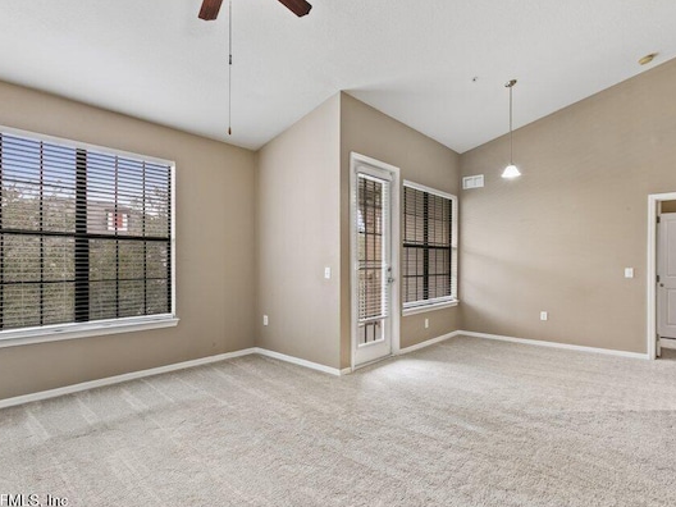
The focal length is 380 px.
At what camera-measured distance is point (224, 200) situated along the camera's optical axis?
4.76 meters

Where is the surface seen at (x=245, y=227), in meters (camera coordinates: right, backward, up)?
(-1.21, -4.99, 0.34)

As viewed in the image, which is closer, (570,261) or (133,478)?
(133,478)

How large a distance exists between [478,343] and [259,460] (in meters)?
4.15

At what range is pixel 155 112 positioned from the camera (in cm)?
394

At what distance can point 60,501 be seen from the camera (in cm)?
201

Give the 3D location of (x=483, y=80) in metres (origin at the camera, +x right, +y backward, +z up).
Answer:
(1.62, -4.28, 1.94)

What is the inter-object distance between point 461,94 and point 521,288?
2.99m

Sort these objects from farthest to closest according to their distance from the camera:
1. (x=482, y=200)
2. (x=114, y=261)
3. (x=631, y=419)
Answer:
(x=482, y=200), (x=114, y=261), (x=631, y=419)

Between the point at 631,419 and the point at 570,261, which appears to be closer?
the point at 631,419

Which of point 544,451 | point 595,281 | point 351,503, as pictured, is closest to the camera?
point 351,503

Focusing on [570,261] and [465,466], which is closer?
[465,466]

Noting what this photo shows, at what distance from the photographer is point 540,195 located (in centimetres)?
558

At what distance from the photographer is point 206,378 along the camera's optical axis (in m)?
4.00

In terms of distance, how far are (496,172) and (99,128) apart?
5.33 m

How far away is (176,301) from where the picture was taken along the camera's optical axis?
14.1ft

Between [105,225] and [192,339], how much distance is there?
1566 millimetres

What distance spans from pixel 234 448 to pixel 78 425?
4.27 ft

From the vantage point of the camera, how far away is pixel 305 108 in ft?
14.1

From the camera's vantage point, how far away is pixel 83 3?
2.55 meters

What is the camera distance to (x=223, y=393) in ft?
11.7

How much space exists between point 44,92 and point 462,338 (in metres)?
5.96

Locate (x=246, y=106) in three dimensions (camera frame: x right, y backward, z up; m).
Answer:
(-0.98, -4.08, 1.57)
